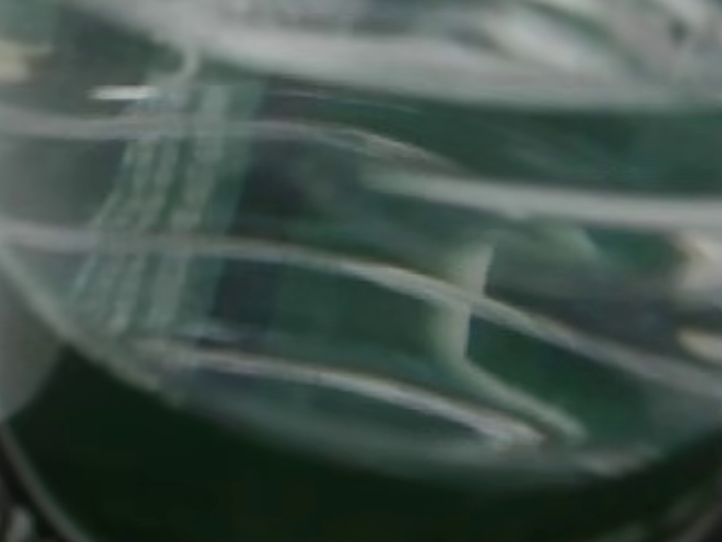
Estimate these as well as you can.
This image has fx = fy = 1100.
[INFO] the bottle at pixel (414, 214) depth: 20.4 cm.
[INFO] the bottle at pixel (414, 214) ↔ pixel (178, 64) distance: 6.1 cm.
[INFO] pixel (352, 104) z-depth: 22.3 cm.
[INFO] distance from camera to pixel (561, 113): 23.4 cm.
